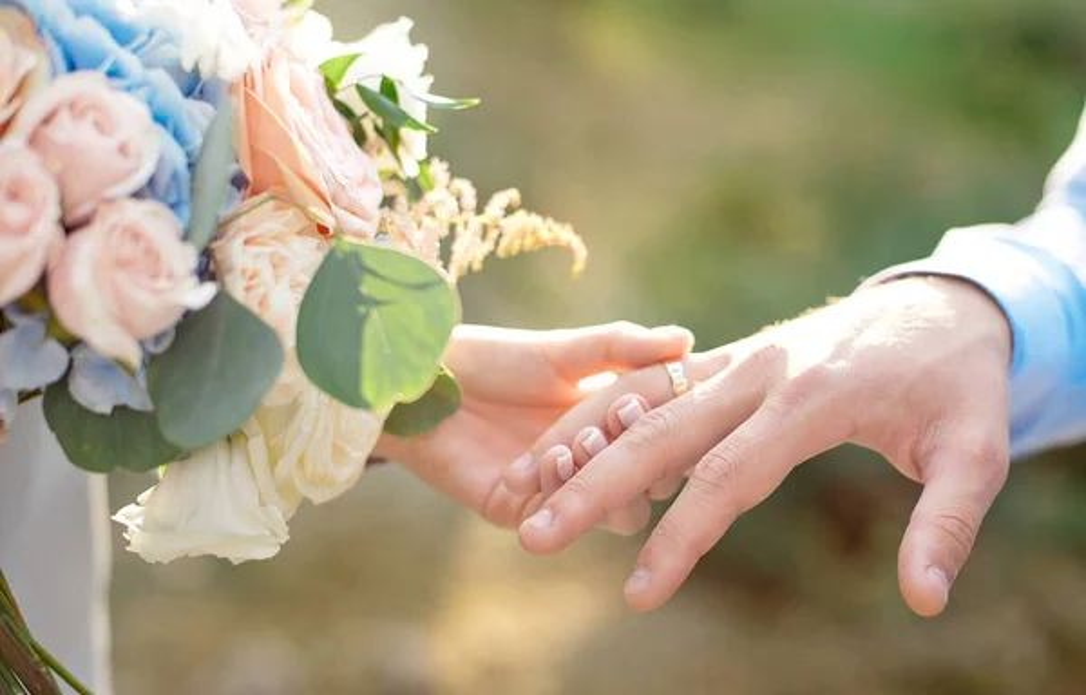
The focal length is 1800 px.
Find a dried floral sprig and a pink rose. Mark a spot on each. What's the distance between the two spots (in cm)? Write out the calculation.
Dried floral sprig: at (473, 225), depth ≈ 68.4 cm
Pink rose: at (304, 145), depth ≈ 59.0 cm
Offset across the image ≈ 5.5 cm
Depth offset = 68.4 - 59.0 = 9.4 cm
Total distance = √(offset across the image² + depth offset²) = √(5.5² + 9.4²) = 10.9 cm
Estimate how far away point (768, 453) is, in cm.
71.0
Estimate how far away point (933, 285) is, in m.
0.767
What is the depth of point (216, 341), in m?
0.555
